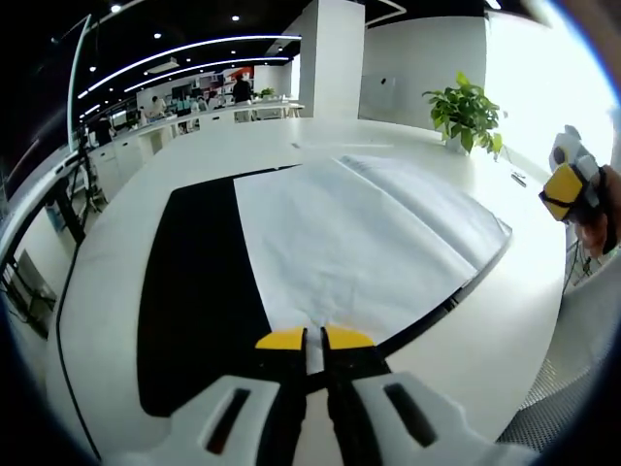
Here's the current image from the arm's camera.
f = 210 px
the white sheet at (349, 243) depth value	18.9 centimeters.
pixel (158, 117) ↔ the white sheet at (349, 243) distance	586.6 centimeters.
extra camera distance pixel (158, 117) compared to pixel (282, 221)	320.7 centimeters.
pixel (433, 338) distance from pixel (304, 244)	13.7 centimeters.
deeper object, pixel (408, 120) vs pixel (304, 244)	Pixel (408, 120).
